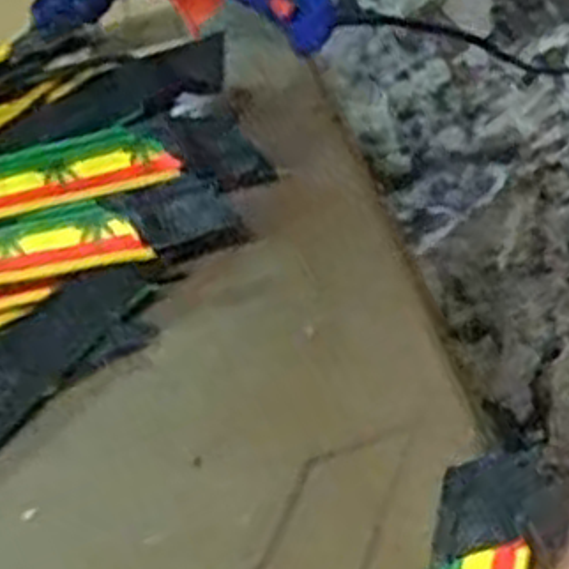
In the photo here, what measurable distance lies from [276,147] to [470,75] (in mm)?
184

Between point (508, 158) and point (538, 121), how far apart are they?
1.05 inches

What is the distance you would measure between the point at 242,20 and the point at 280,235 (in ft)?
0.397

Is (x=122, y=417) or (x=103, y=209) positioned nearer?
(x=122, y=417)

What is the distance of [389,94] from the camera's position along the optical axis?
0.655 metres

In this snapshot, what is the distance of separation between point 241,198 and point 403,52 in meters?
0.201

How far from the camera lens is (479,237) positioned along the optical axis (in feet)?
2.310

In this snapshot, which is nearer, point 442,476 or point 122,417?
point 442,476

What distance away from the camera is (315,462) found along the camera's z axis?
0.361 meters

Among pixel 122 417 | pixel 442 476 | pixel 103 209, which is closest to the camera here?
pixel 442 476

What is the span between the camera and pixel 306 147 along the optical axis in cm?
49.6

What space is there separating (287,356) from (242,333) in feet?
0.067

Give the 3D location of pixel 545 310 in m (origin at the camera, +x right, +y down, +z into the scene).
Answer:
(0.159, 0.016, 0.743)

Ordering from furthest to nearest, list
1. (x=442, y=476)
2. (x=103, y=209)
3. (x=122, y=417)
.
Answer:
1. (x=103, y=209)
2. (x=122, y=417)
3. (x=442, y=476)

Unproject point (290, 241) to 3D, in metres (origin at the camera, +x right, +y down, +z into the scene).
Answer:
(0.002, -0.016, 0.451)

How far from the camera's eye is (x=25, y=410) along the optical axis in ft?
1.302

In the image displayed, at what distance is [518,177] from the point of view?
2.245 ft

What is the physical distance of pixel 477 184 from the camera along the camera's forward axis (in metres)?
0.683

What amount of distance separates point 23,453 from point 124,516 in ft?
0.150

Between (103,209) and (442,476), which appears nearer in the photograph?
(442,476)

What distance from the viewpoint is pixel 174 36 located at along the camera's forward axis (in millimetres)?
588

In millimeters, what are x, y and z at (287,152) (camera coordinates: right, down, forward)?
(1, -52, 494)

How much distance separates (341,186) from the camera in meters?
0.479
